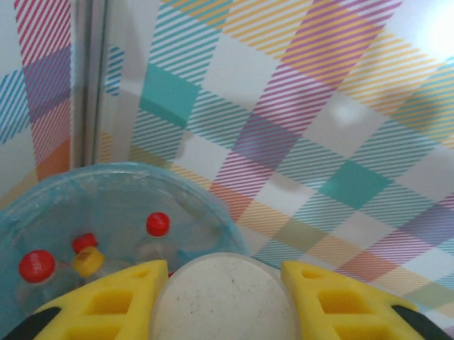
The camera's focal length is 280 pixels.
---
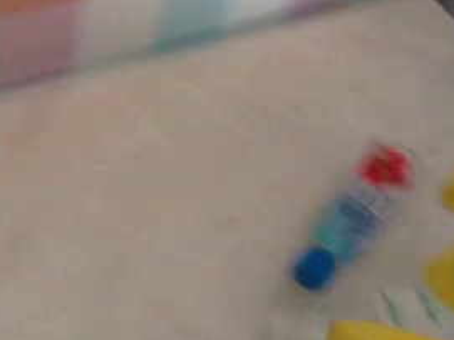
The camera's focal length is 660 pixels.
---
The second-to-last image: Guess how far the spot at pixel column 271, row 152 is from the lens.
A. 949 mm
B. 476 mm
B
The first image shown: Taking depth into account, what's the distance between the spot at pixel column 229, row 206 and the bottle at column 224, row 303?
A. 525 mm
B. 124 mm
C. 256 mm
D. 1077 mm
A
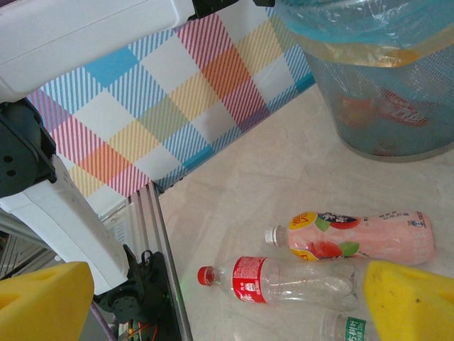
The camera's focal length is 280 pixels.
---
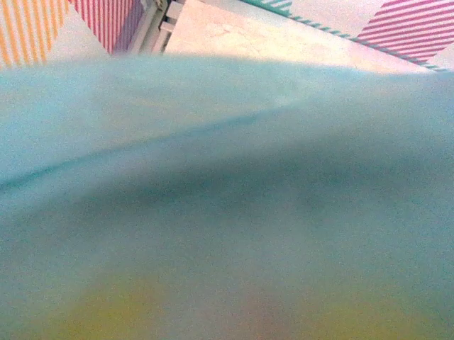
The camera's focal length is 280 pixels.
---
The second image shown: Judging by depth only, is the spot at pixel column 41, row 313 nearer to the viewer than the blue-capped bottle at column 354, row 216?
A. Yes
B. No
A
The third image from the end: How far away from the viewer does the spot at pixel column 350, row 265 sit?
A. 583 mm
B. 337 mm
A
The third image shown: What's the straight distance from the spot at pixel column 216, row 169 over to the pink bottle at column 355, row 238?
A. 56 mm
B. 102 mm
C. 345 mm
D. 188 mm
C
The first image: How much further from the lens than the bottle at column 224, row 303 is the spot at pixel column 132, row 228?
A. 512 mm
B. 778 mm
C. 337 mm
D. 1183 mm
C
